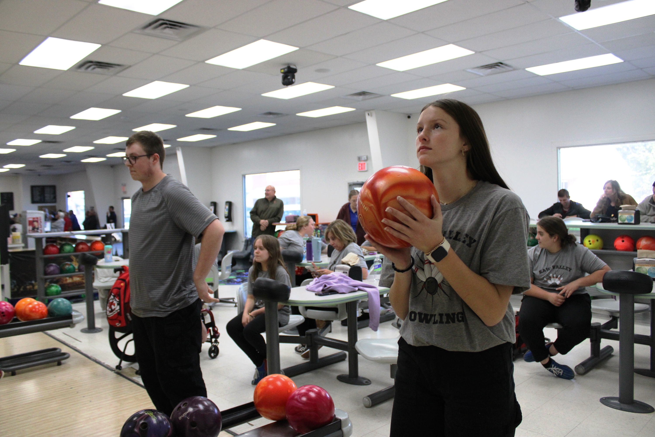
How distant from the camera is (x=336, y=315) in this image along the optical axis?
390cm

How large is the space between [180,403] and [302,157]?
10.4 metres

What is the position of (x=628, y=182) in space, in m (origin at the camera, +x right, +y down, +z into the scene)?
(4.52, -0.54, 7.14)

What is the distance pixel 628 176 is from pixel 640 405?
500cm

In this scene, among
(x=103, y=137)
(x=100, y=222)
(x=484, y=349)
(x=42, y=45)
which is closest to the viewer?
(x=484, y=349)

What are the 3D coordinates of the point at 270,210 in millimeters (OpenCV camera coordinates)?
(-1057, -156, 8844)

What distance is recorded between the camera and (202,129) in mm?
10766

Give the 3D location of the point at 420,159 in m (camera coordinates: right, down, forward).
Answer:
(0.24, -0.15, 1.24)

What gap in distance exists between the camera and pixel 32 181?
71.8 feet

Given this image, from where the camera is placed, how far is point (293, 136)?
1177 centimetres

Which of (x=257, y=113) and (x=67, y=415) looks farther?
(x=257, y=113)

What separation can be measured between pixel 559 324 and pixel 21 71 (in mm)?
6544

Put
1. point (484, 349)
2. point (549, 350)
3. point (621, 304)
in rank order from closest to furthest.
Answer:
1. point (484, 349)
2. point (621, 304)
3. point (549, 350)

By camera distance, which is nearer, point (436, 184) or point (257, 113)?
point (436, 184)

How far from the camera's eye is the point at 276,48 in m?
5.36

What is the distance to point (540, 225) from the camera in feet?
13.1

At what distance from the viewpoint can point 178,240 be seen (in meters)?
2.22

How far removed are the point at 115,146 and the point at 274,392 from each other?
1330 cm

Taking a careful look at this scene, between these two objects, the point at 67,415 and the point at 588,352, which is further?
the point at 588,352

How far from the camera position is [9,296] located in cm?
628

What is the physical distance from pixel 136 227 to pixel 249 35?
3215mm

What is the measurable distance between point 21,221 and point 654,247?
359 inches

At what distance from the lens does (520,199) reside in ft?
3.82
